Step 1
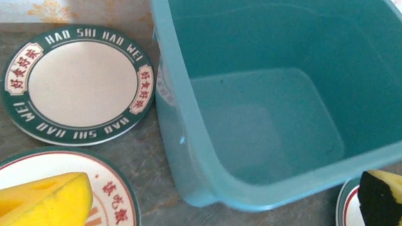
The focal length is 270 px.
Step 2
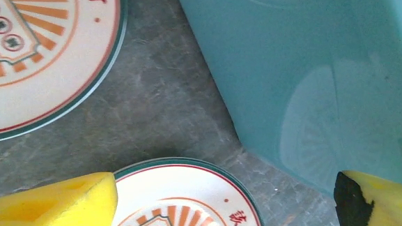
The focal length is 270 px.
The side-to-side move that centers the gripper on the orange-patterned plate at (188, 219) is 2.8 centimetres to the left.
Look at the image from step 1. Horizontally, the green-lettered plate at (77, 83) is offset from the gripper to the left.
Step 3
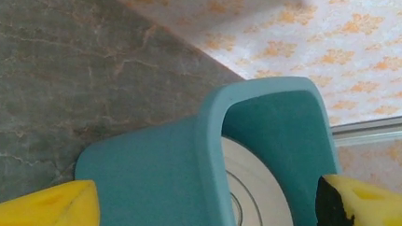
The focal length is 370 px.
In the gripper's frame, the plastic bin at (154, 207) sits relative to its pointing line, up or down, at 14.0 centimetres down.
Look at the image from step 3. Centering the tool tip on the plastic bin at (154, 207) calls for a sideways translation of 4.0 centimetres to the left.
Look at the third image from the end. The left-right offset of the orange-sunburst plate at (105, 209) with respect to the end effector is 12.8 centimetres to the left.
